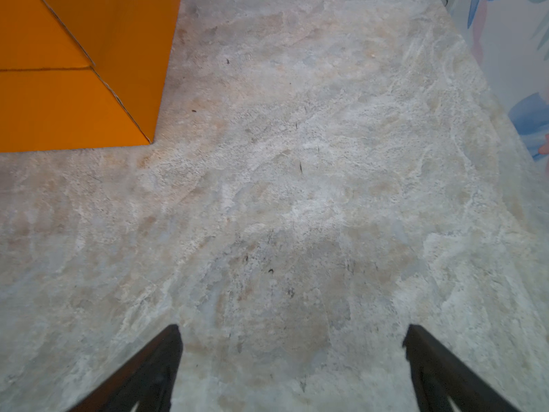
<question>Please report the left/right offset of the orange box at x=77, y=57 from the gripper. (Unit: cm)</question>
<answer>From here, 14.1 cm to the left.</answer>
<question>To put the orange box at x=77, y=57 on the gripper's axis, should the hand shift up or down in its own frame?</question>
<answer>Shift up.</answer>
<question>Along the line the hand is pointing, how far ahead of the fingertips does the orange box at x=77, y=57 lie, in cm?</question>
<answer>Approximately 10.4 cm.</answer>
